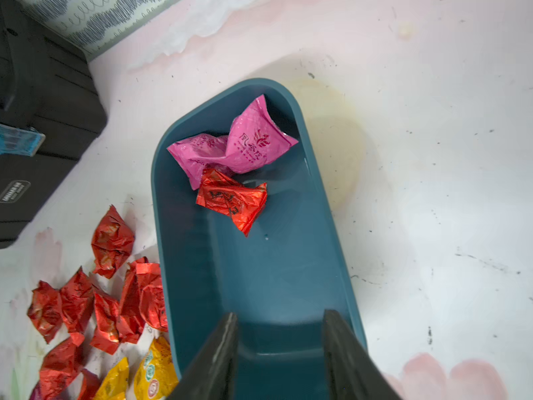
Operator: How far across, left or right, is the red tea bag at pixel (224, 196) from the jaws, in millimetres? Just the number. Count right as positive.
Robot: -59
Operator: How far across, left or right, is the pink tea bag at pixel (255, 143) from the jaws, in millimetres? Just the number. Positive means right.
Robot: -23
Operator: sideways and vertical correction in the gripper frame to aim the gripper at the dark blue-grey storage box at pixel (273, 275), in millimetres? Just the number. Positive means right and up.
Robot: (-6, -90)
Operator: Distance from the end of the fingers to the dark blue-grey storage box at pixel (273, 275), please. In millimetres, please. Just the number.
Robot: 147
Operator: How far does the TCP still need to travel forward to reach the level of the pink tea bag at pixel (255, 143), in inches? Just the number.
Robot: 5.9
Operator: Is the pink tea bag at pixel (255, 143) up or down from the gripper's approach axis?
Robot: up
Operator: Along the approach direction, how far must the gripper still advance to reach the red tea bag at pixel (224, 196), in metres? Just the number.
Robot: 0.153
